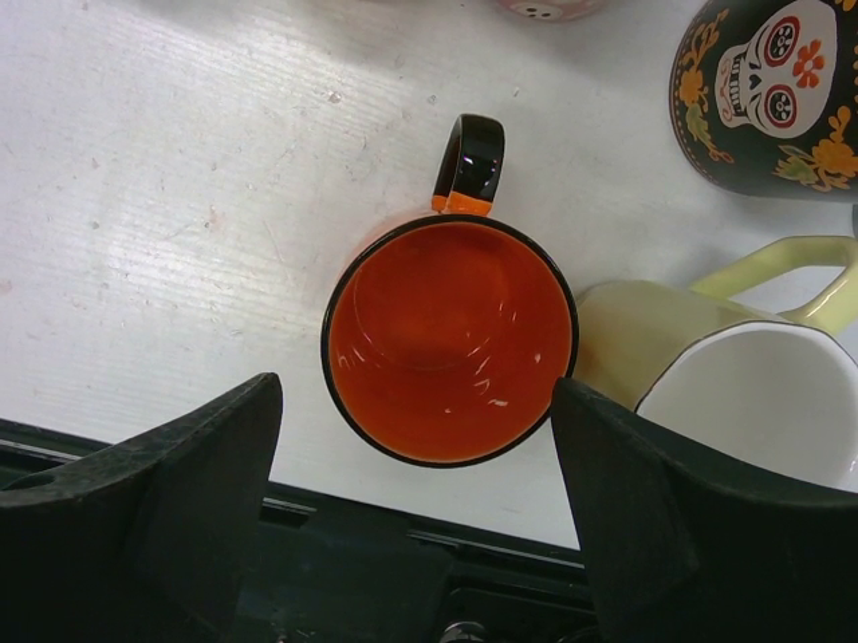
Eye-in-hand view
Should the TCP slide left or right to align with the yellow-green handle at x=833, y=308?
right
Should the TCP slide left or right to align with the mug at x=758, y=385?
right
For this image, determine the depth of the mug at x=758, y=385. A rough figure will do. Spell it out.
twenty centimetres
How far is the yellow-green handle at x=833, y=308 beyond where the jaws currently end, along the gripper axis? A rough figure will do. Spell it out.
three centimetres
